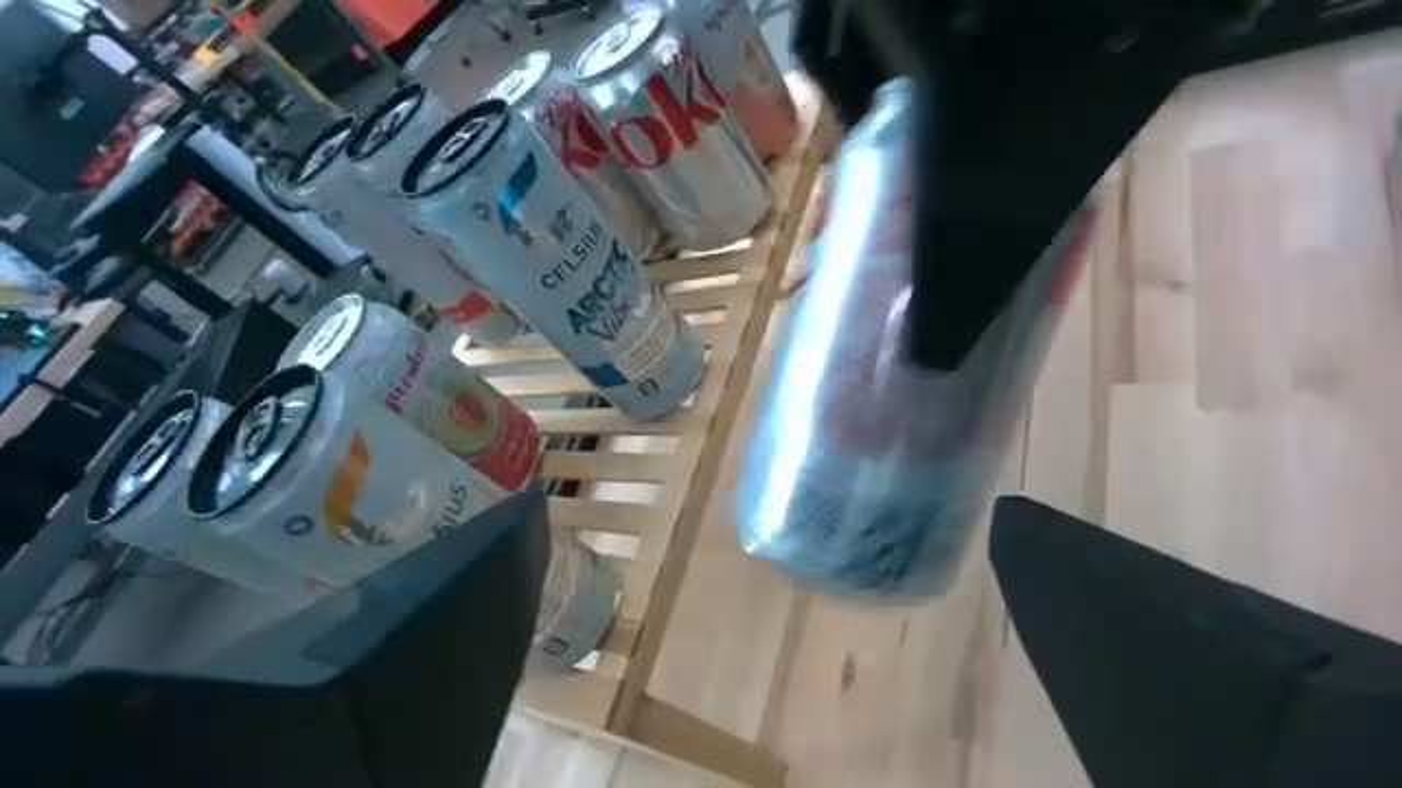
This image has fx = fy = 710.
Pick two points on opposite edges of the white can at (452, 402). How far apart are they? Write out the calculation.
True size ~ 12.7 cm
Edges: (307, 322), (540, 450)
Apparent size = sqrt((540 - 307)**2 + (450 - 322)**2) = 266 px
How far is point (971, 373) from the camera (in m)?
0.16
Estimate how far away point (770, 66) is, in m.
0.41
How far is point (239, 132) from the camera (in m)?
3.02
